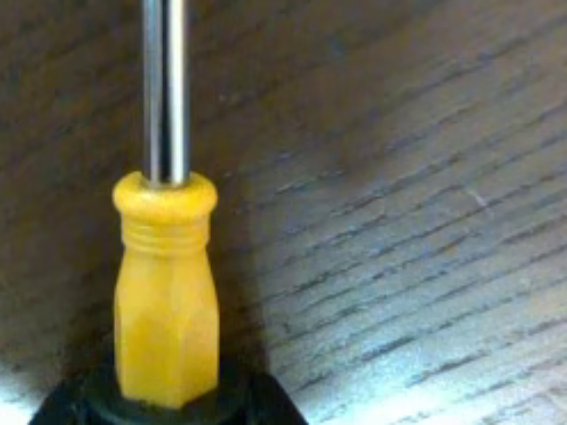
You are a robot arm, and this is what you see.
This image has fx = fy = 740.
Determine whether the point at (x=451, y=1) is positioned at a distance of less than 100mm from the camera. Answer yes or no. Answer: yes
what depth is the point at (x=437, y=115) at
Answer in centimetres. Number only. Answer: 8.5
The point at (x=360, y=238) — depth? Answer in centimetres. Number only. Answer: 9.0
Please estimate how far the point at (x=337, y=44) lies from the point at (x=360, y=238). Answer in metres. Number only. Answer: 0.023
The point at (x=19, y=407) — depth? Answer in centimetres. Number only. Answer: 9.5
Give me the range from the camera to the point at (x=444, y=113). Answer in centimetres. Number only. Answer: 8.5
